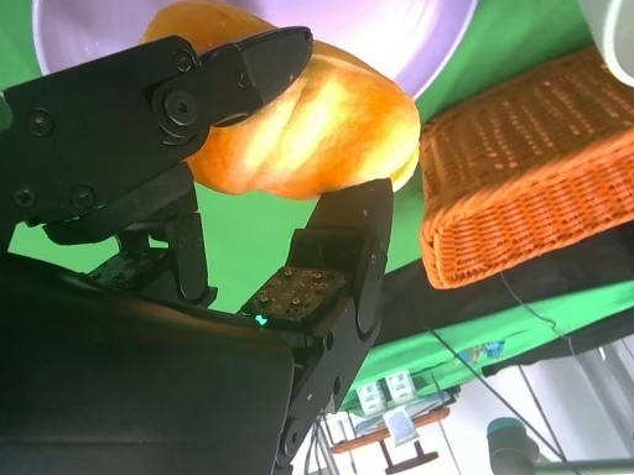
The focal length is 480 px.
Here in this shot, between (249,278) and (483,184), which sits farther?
(249,278)

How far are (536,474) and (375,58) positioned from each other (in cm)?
138.7

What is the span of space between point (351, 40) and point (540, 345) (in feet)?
3.720

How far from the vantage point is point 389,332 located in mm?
898

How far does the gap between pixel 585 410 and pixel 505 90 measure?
1.667 m

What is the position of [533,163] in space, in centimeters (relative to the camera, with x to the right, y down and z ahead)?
(12.6, -4.3, 28.3)

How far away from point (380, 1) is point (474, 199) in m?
0.128

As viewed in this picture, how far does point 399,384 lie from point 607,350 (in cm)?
96.0

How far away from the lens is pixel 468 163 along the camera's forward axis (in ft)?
1.021

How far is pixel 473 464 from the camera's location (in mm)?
1786

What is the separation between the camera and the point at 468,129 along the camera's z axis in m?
0.328

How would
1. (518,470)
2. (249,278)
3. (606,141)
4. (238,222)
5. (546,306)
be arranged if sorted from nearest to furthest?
(606,141) → (238,222) → (249,278) → (546,306) → (518,470)

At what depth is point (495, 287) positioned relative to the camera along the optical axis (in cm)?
88.0

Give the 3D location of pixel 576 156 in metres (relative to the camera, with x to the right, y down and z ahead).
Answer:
(0.148, -0.046, 0.275)

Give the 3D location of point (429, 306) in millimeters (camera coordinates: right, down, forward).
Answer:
(205, 125, 894)

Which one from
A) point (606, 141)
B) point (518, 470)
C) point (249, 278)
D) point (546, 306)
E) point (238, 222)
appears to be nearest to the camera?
point (606, 141)

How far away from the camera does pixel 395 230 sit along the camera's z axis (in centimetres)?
50.9

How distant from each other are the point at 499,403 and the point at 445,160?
5.643 feet

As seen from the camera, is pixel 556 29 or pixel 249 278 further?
pixel 249 278

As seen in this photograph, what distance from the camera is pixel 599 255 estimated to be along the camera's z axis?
857 mm

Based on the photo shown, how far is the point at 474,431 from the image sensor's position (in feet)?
5.935

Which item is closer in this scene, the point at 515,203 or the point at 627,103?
the point at 627,103

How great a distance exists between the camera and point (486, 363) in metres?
1.058
